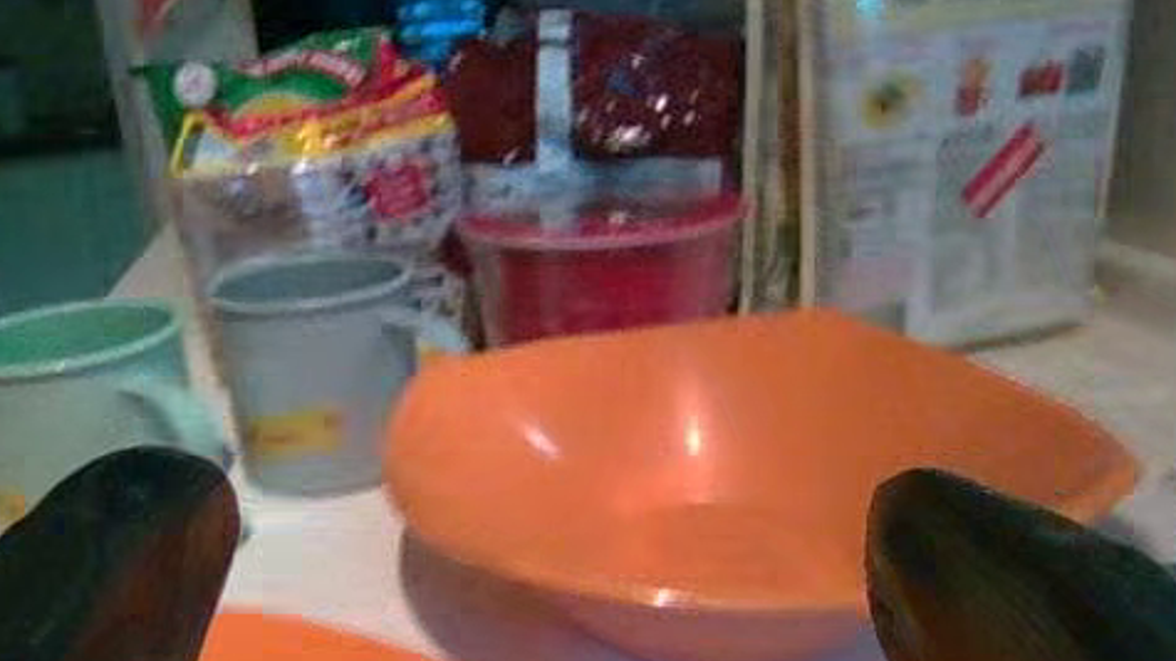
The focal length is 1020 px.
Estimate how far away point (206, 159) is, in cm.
48.4
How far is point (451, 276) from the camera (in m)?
0.51
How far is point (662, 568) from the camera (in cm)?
31.6
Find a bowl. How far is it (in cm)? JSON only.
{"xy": [734, 466], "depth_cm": 34.4}
